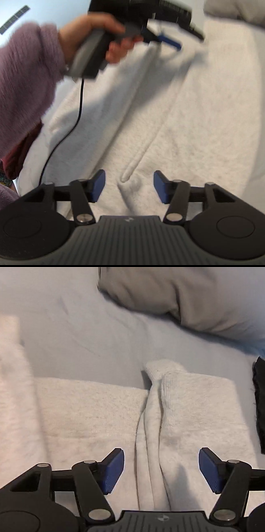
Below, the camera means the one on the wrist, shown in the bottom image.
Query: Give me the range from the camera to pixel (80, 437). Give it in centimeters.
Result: approximately 18.1cm
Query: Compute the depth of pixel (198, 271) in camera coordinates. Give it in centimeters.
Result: approximately 34.2cm
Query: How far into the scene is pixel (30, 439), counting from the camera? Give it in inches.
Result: approximately 5.6in
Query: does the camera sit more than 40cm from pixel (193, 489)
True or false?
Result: false
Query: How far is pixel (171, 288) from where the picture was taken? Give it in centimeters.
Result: approximately 32.3cm
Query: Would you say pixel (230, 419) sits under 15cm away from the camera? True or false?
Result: false
